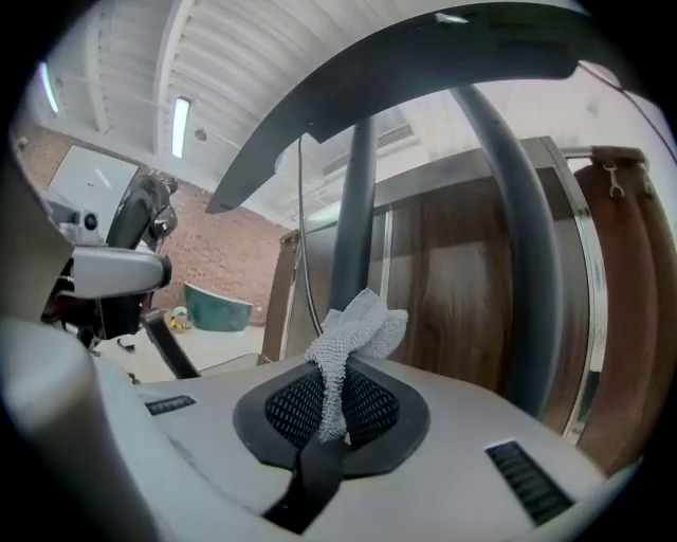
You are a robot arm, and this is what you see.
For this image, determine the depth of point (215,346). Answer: Measured from the camera, point (215,346) is 1782 mm away.
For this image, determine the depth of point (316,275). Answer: Measured from the camera, point (316,275) is 509 mm away.
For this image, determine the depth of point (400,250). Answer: Measured from the camera, point (400,250) is 314 mm away.
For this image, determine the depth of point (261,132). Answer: Measured from the camera, point (261,132) is 178 mm away.
